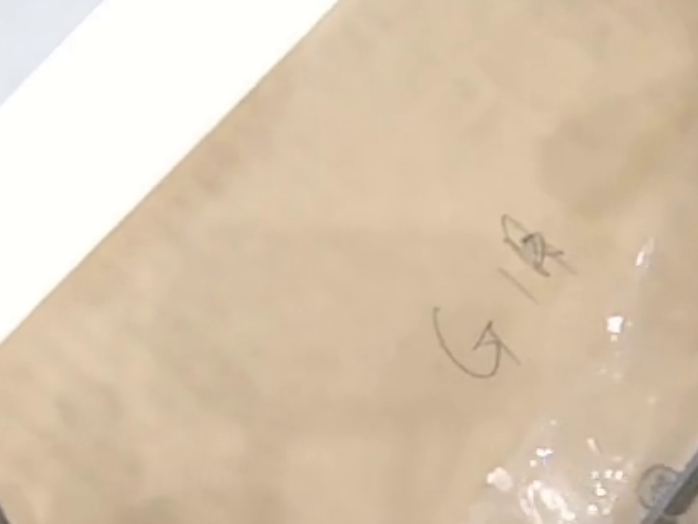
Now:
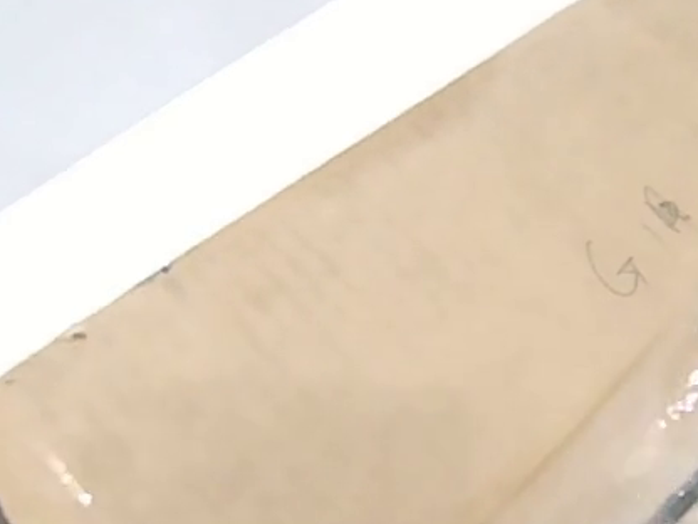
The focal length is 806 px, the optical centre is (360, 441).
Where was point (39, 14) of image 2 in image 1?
out of view
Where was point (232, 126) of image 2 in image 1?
[89, 113]
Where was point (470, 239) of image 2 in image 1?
[280, 336]
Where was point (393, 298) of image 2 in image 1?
[190, 440]
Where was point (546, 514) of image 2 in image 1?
out of view
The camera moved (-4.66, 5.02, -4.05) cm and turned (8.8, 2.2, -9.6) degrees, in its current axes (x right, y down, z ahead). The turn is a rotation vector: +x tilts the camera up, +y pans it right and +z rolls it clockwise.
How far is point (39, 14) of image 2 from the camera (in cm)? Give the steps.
Match in image 1: out of view, so can't triangulate
Estimated depth ≈ 127.6 cm
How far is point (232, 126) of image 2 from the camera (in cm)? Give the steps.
Match in image 1: (89, 113)
Lens distortion: small
Corrected for the turn = (89, 113) rotated by (-8.8, -2.2, 9.6) degrees = (116, 206)
Disparity in x = 116 − 232 = -116 px
Pixels from centre = 116 − 360 = -244 px
Depth = (focal length × move right − pixels from centre × move ahead) ÷ disparity = (806 × (-4.66) − (-244) × (-4.05)) ÷ (-116) = (-3755.96 − 988.2) ÷ (-116) = -4744.16 ÷ (-116) = 40.9 cm
